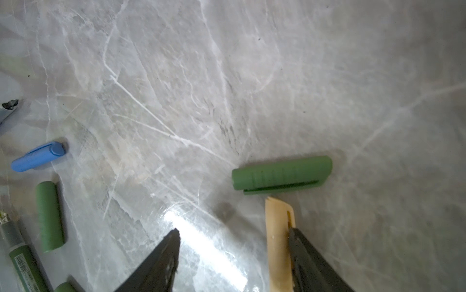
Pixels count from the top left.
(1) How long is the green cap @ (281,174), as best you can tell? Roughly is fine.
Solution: 58 mm
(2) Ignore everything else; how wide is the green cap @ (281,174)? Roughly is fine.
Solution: 19 mm
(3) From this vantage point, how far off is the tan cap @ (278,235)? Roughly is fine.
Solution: 96 mm
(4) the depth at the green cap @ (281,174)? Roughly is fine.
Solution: 97 mm
